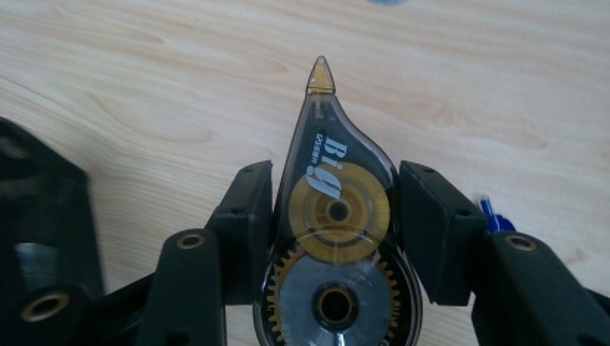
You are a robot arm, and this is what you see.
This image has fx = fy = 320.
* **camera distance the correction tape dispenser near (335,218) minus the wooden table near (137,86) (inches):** -5.1
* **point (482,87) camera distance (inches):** 7.9
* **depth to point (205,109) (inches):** 8.1
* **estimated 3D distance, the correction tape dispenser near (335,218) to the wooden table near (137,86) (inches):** 7.6
